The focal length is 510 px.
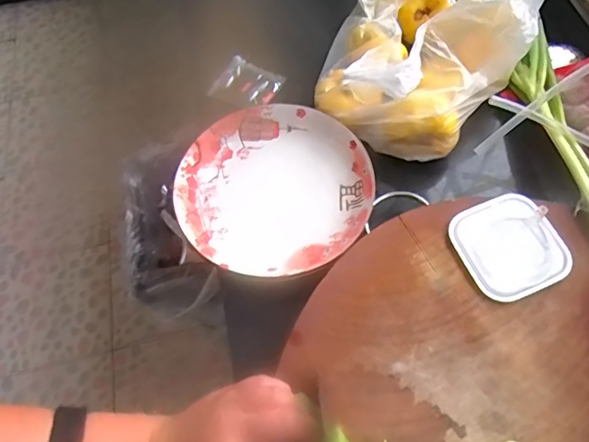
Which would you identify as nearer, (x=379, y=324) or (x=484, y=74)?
(x=379, y=324)

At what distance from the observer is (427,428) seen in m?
0.40

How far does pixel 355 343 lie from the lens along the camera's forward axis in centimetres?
43.4

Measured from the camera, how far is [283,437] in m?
0.35

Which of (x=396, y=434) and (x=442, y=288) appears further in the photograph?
(x=442, y=288)

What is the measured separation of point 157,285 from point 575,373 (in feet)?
1.56

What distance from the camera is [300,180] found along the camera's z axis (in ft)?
1.82

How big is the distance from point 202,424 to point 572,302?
32.1cm

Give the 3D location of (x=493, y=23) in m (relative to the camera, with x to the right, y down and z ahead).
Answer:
(0.200, -0.199, 0.490)

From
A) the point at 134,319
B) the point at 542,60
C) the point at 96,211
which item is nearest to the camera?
the point at 542,60

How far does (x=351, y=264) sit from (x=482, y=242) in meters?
0.12

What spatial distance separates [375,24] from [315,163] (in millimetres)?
180

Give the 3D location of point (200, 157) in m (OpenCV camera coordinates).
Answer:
(-0.101, -0.069, 0.554)

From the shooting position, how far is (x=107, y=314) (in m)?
1.46

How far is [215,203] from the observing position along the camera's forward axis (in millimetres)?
551

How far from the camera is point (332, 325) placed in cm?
44.0

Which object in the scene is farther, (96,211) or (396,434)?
(96,211)

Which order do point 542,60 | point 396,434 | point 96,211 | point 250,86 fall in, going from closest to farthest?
point 396,434
point 542,60
point 250,86
point 96,211

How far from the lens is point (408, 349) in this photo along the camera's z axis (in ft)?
1.41

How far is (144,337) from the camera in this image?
4.912 ft

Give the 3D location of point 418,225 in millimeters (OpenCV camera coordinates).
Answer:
(118, 4, 481)

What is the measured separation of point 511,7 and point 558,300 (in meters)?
0.28

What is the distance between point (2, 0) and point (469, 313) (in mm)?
2328
